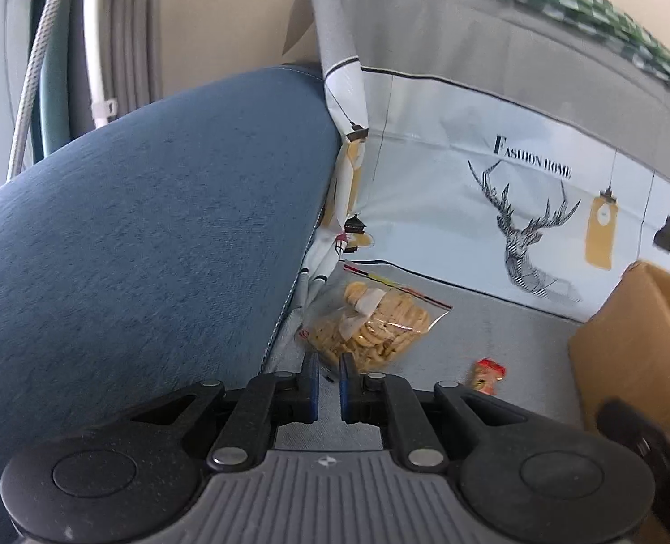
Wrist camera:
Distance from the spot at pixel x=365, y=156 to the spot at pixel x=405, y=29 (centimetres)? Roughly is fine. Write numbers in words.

nineteen centimetres

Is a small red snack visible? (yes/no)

yes

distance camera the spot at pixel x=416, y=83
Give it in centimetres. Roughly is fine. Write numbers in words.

thirty-eight centimetres

